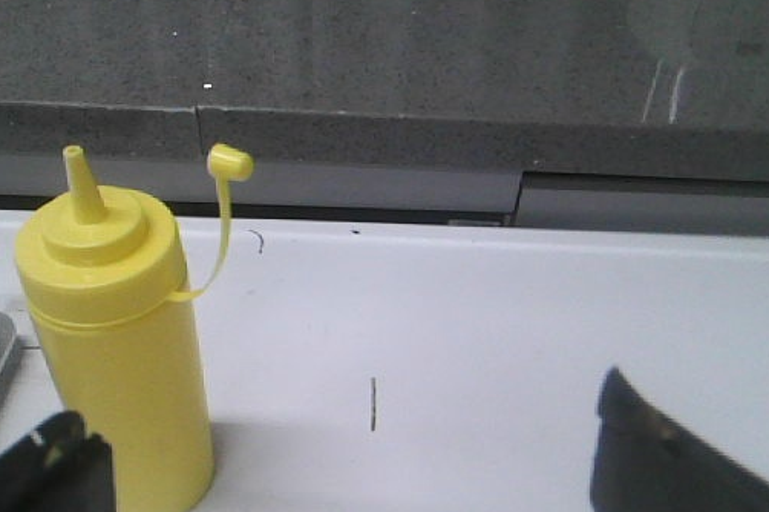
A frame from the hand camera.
With 10 centimetres more along my pointing direction, would I still be short of the bottle located at column 100, row 252?
A. No
B. Yes
B
is the gripper right of the bottle located at column 100, row 252
A. Yes
B. No
A
